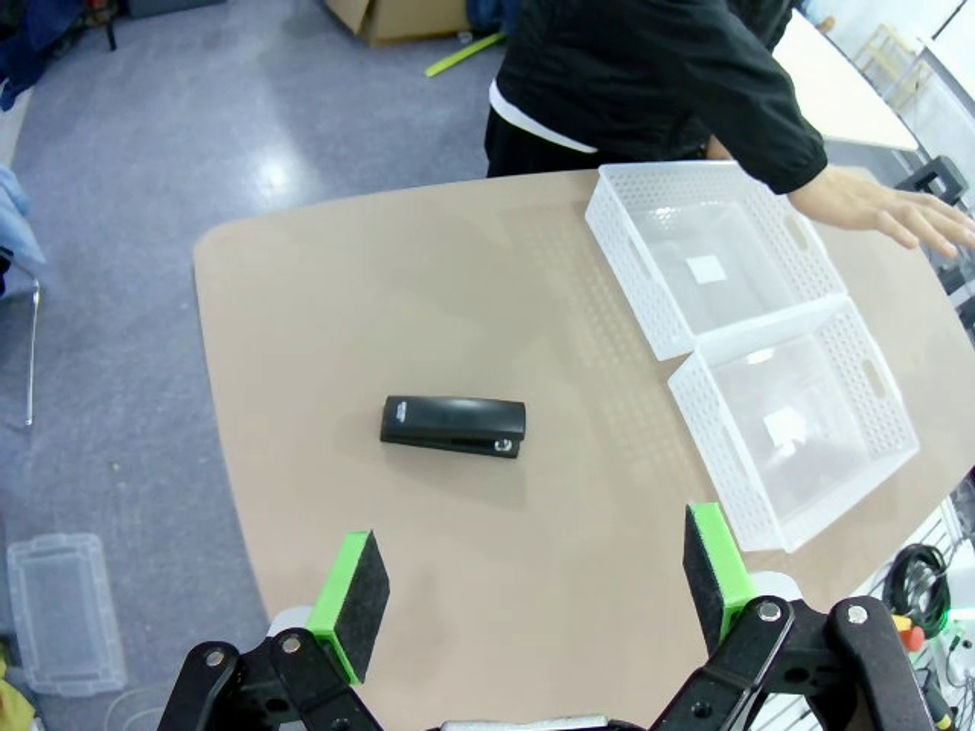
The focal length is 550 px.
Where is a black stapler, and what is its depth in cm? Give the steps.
Location: (459, 425)
Edges: (382, 415), (525, 431)
Size in the image = √((525 − 382)² + (431 − 415)²) = 144 px
Actual size ≈ 11.3 cm
Depth = focal length × actual size / size in the image = 550 × 11.3 / 144 = 43.2 cm
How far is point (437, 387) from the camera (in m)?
0.490
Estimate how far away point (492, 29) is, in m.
2.129
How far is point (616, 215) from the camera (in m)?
0.544
